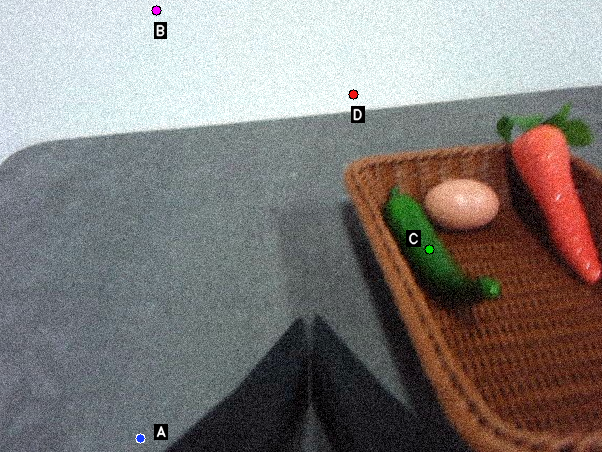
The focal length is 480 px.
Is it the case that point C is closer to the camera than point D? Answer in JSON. {"answer": true}
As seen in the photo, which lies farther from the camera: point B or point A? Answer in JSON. {"answer": "point B"}
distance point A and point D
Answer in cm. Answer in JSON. {"answer_cm": 57.5}
